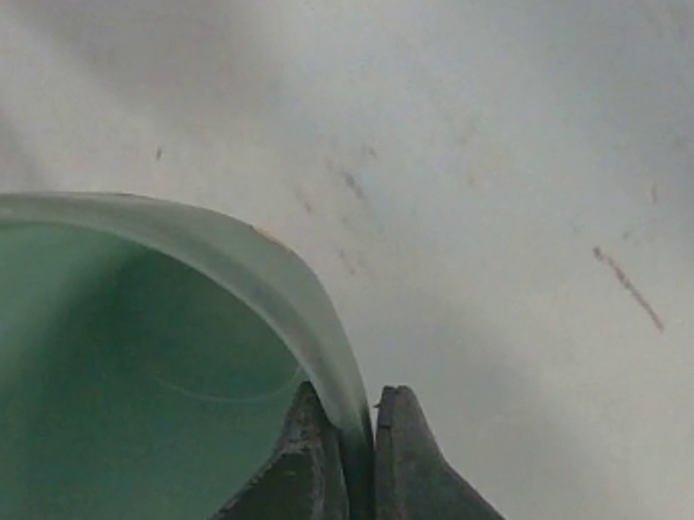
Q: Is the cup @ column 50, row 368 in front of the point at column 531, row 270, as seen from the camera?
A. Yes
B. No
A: A
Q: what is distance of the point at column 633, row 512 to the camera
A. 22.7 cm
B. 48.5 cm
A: A
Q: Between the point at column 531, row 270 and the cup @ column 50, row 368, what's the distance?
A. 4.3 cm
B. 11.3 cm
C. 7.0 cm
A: B
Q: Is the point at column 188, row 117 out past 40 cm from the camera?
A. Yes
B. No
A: B
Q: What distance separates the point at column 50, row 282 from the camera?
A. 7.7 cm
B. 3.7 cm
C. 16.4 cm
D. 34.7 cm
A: C
